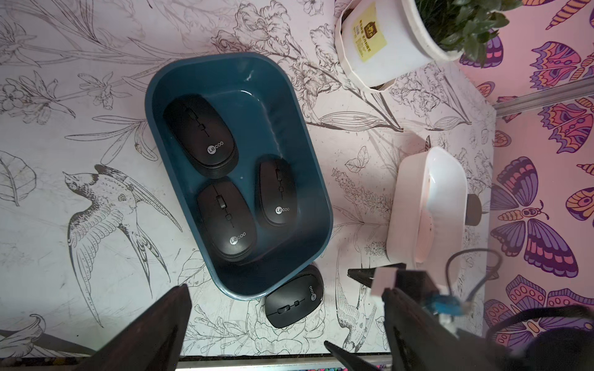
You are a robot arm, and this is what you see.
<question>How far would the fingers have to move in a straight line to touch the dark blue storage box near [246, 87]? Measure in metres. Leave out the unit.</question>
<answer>0.268</answer>
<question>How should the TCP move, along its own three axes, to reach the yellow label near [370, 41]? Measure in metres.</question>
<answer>0.131 to the right, 0.125 up and 0.324 forward</answer>
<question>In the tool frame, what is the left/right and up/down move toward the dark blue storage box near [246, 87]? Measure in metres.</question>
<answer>0.057 to the left and 0.068 up</answer>
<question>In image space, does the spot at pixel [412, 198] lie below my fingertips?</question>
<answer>no</answer>
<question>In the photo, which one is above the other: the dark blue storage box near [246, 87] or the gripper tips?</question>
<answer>the dark blue storage box near [246, 87]</answer>
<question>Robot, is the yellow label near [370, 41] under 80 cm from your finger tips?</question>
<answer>yes</answer>
